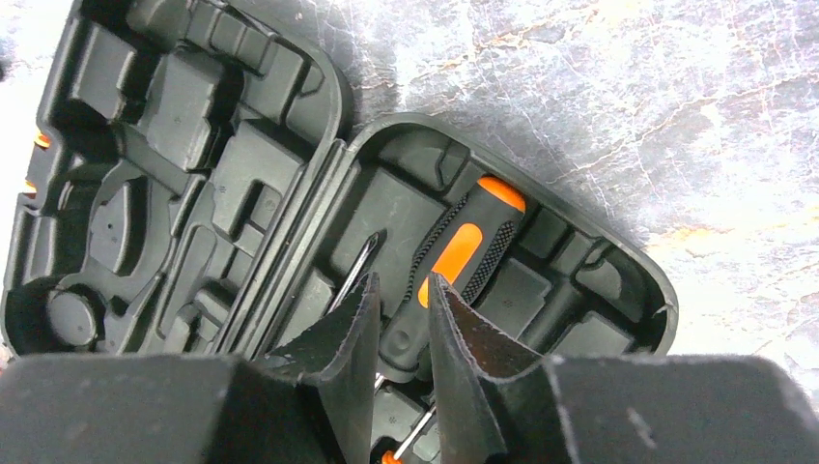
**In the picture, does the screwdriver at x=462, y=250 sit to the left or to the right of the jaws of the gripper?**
right

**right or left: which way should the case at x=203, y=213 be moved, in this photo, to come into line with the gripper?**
right

